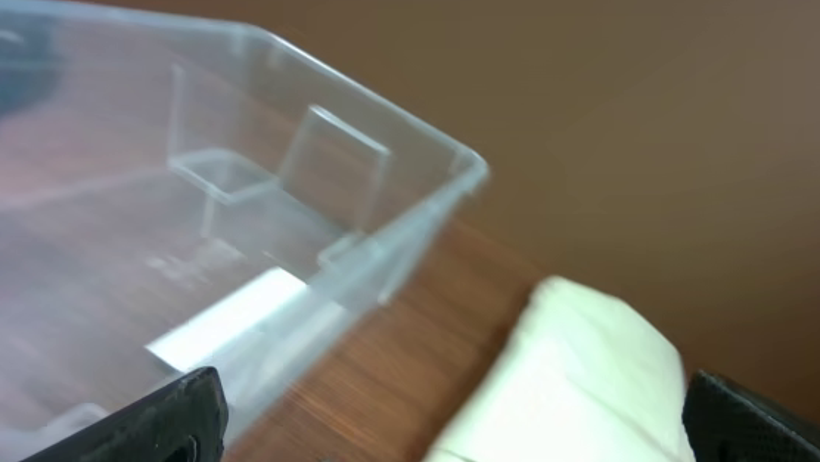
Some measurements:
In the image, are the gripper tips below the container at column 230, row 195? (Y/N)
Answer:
Y
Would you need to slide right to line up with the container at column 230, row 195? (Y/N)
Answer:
N
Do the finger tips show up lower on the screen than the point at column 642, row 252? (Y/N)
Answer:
Y
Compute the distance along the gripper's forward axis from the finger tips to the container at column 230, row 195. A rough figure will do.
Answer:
Around 0.33 m
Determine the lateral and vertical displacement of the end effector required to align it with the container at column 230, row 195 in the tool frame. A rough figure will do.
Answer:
0.22 m left, 0.09 m down
